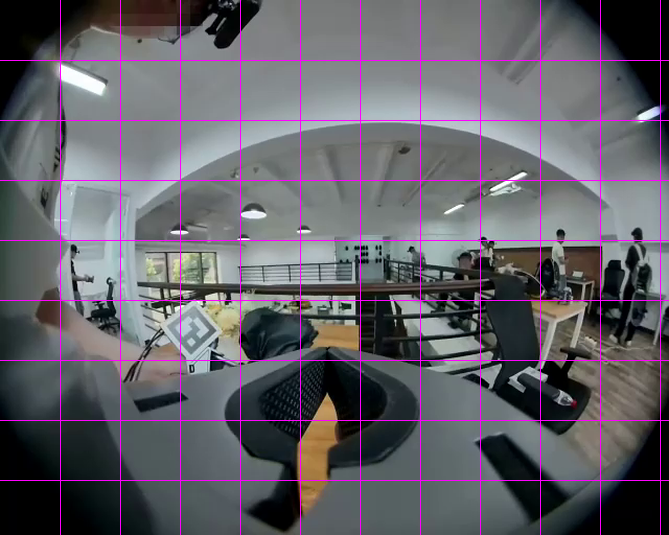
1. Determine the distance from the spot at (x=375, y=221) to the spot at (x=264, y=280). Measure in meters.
Just about 5.79m.
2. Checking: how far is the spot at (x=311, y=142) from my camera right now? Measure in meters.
1.16m.
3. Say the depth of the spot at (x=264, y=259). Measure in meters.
Close to 7.20m.
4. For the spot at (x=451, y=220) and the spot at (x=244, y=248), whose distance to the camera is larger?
It would be the spot at (x=244, y=248).
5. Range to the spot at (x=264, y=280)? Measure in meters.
I'd say 7.26m.
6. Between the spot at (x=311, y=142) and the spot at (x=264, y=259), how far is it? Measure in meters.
My estimate is 6.85m.
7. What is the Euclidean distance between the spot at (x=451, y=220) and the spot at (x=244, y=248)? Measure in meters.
Roughly 9.64m in a straight line.
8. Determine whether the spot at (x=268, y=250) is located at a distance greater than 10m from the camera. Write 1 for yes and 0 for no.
0
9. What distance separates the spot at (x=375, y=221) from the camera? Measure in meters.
Looks like 6.38m.
